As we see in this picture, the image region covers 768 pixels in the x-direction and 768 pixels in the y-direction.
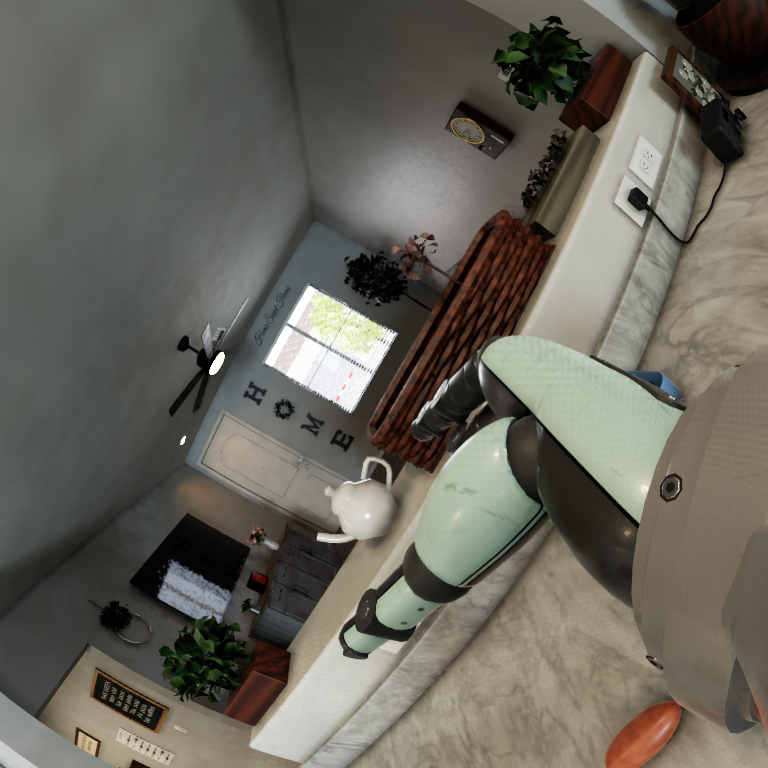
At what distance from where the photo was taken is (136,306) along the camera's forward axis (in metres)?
2.25

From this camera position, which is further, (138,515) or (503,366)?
(138,515)

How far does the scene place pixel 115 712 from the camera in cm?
210.9

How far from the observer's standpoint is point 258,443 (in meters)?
5.97

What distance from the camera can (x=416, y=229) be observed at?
407.9cm

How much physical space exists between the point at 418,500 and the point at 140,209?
205.5 centimetres

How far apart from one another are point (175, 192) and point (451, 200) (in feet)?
6.99

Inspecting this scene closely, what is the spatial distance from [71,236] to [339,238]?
482.8cm

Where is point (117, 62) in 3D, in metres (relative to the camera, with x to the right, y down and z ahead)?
(-1.009, -1.217, 0.914)

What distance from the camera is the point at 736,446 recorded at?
0.110 ft

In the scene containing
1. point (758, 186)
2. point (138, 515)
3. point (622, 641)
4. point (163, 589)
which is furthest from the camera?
point (138, 515)

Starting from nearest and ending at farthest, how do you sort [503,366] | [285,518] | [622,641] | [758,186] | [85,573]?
[503,366]
[622,641]
[758,186]
[85,573]
[285,518]

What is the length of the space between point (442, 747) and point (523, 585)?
0.36 metres

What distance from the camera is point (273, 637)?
322.2 cm

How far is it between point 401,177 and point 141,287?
7.339 ft

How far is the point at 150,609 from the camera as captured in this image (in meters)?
2.75

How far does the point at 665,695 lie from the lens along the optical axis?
0.915 feet

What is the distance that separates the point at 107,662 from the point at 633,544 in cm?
358.2

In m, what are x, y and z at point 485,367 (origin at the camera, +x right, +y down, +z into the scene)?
(0.031, -0.005, 0.121)

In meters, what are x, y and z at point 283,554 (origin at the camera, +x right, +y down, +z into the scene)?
(-1.160, 1.967, 4.221)

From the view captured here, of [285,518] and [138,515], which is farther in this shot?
[285,518]

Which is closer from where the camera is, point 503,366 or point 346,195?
point 503,366

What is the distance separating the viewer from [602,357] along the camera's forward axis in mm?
649
